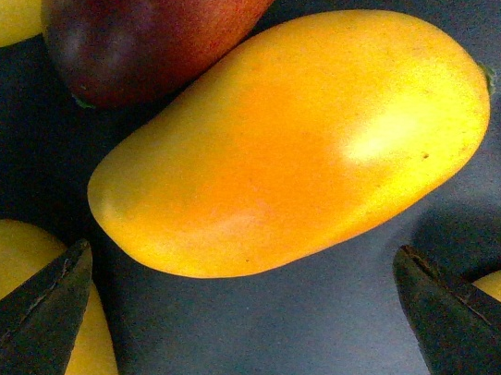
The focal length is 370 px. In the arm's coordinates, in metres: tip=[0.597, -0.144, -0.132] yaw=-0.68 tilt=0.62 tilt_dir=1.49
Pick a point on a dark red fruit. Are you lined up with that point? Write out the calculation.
Dark red fruit: pixel (156, 13)
Where the gripper would land, going straight down: (240, 255)
Offset right in the image ≈ -0.016 m
Offset up in the image ≈ 0.061 m
Image right, in the arm's axes = (cos(yaw), sin(yaw)) = (cos(-0.68), sin(-0.68)) = (0.778, -0.629)
Image up, in the arm's axes = (-sin(yaw), cos(yaw)) = (0.629, 0.778)
Move = offset right * image right + offset up * image up = -0.016 * (0.778, -0.629) + 0.061 * (0.629, 0.778) = (0.026, 0.058) m
Goal = tip + move = (0.597, -0.144) + (0.026, 0.058) = (0.623, -0.086) m
Distance to move = sqrt(0.026^2 + 0.058^2) = 0.064 m
Lined up (within 0.02 m)? 0.064 >= 0.02, so no
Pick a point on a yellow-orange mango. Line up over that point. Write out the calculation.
Yellow-orange mango: pixel (295, 141)
Where the gripper would land, going straight down: (240, 255)
Offset right in the image ≈ 0.015 m
Offset up in the image ≈ 0.030 m
Image right, in the arm's axes = (cos(yaw), sin(yaw)) = (cos(-0.68), sin(-0.68)) = (0.778, -0.629)
Image up, in the arm's axes = (-sin(yaw), cos(yaw)) = (0.629, 0.778)
Move = offset right * image right + offset up * image up = 0.015 * (0.778, -0.629) + 0.030 * (0.629, 0.778) = (0.031, 0.014) m
Goal = tip + move = (0.597, -0.144) + (0.031, 0.014) = (0.628, -0.130) m
Distance to move = sqrt(0.031^2 + 0.014^2) = 0.034 m
Lined up before moving (within 0.02 m)? 0.034 >= 0.02, so no
